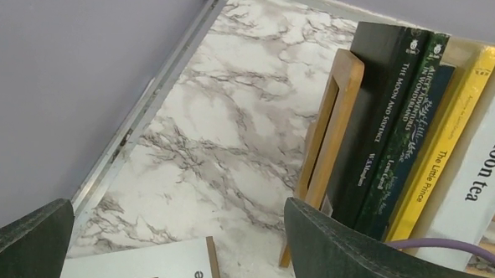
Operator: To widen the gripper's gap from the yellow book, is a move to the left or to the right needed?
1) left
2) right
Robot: 1) left
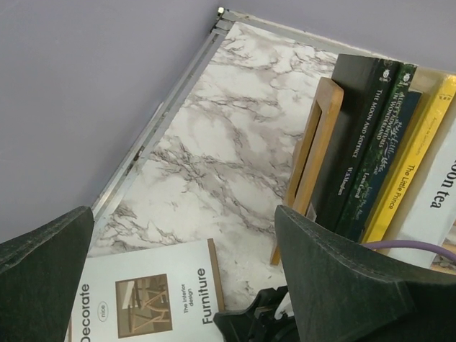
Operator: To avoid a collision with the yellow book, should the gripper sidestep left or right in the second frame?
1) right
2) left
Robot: 2) left
